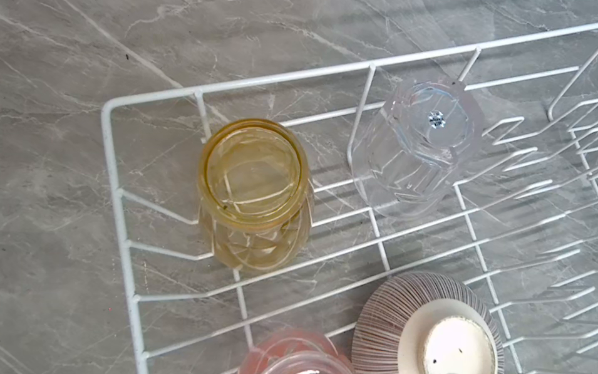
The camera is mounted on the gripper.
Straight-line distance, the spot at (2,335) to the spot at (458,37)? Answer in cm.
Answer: Somewhere around 44.5cm.
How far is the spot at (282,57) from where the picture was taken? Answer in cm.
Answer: It's about 39.6cm away.
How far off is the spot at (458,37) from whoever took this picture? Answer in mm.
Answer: About 422mm from the camera.
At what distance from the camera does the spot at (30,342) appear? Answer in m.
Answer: I'd say 0.321m.
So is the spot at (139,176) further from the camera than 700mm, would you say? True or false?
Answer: False
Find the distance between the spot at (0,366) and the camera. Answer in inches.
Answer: Estimated at 12.5in.
